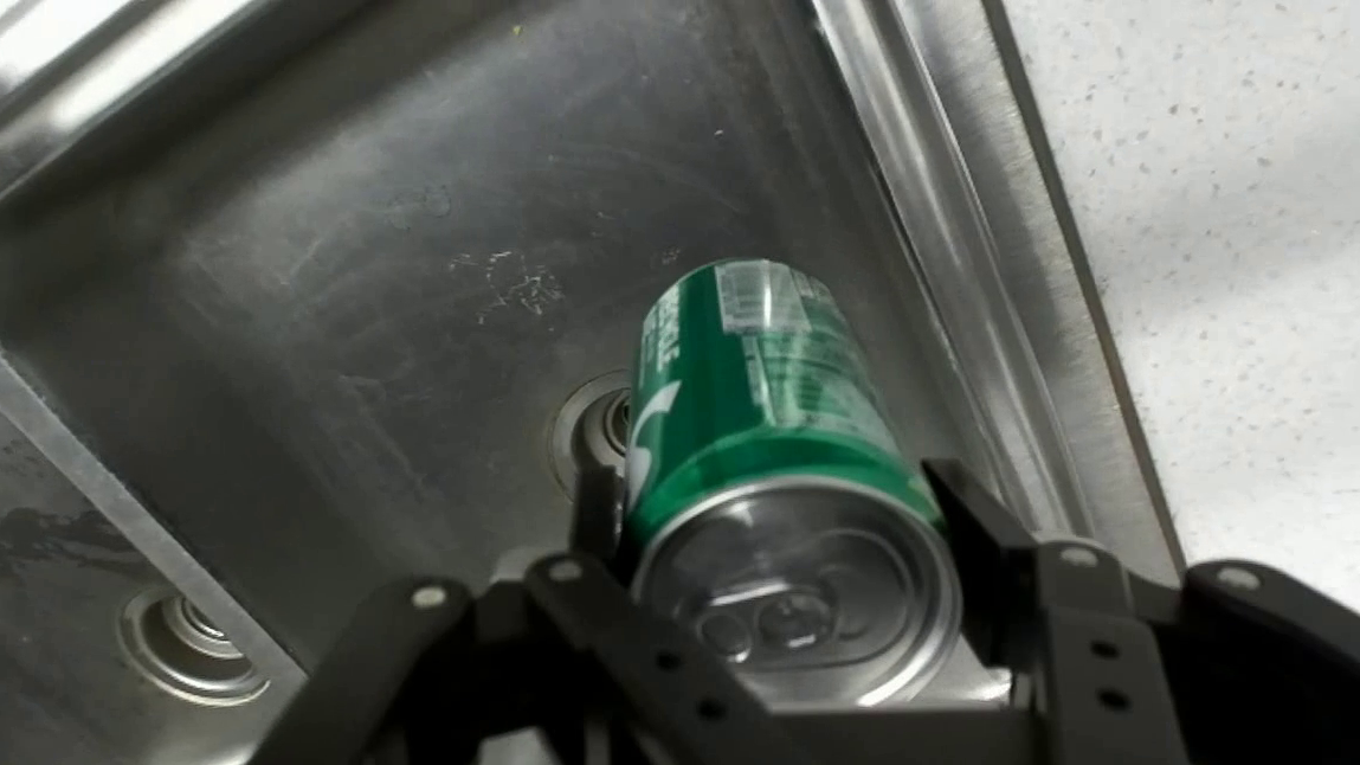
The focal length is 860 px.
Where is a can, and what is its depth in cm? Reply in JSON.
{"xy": [778, 510], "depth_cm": 13.4}
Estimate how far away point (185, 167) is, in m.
0.436
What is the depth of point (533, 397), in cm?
51.0
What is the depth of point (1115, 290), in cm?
31.2
